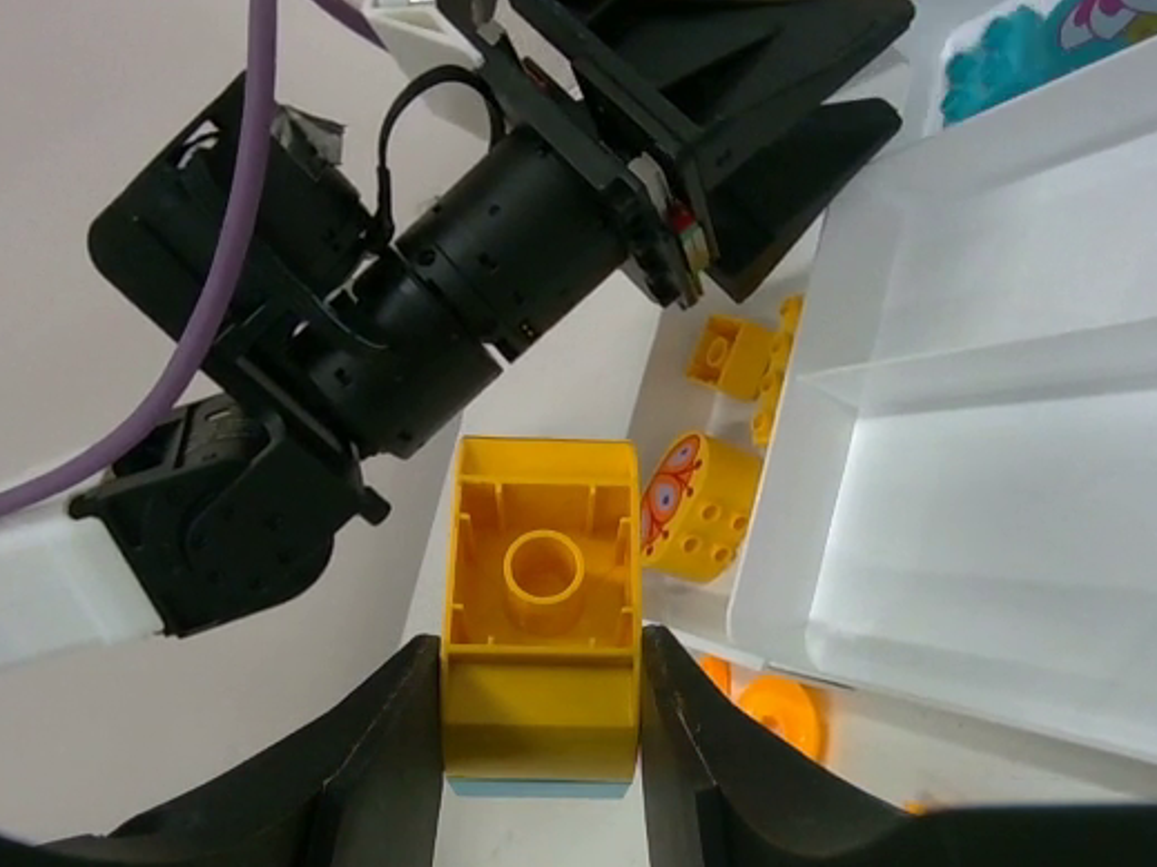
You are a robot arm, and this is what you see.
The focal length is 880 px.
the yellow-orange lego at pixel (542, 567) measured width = 1.2 in
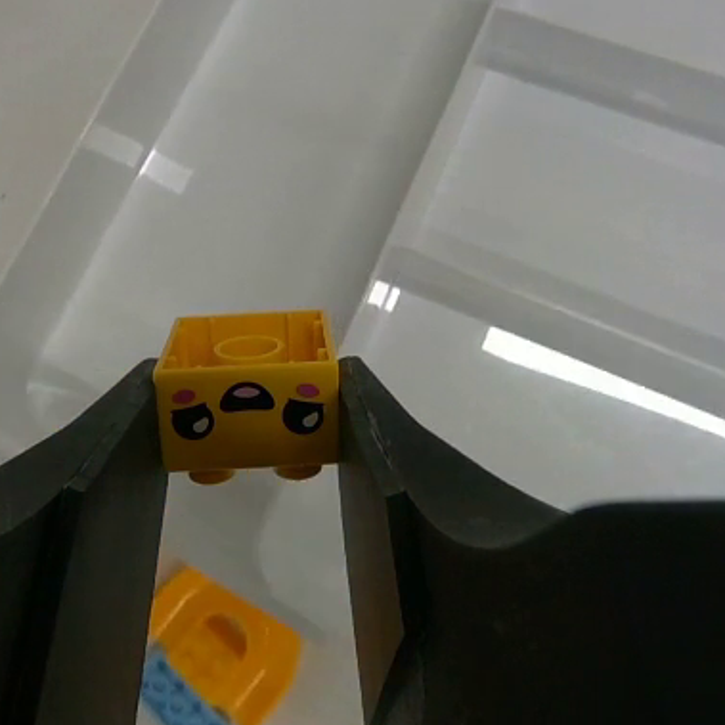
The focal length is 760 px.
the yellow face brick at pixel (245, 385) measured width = 1.2 in
